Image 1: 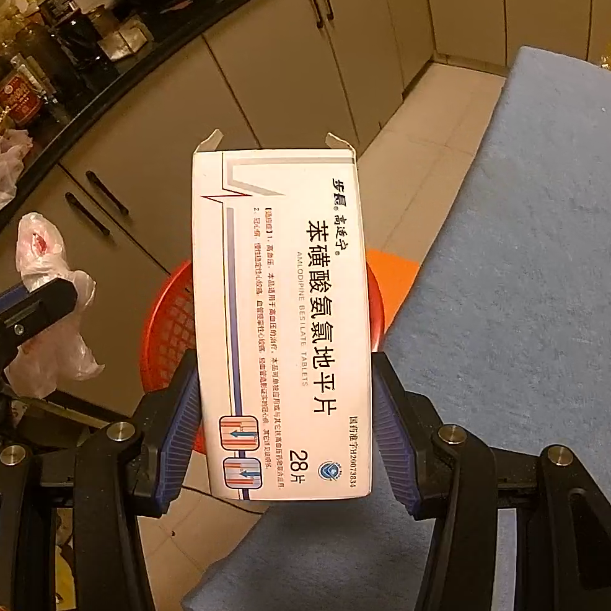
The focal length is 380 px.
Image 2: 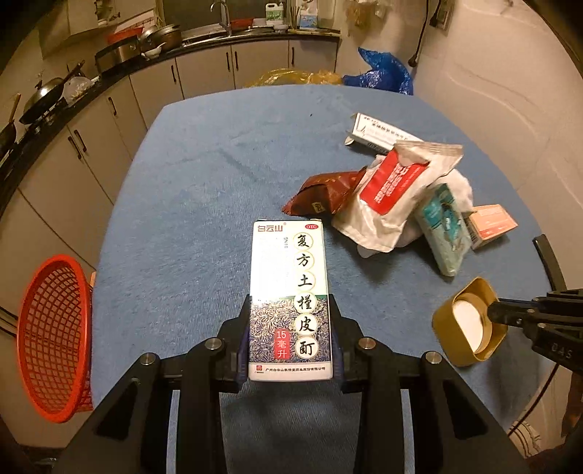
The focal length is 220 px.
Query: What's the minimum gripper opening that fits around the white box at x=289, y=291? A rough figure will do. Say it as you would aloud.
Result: Three centimetres
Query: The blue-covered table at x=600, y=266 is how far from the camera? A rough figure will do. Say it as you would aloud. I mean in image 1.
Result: Twenty-two centimetres
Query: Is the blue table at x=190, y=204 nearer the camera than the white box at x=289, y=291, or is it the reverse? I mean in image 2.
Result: The white box
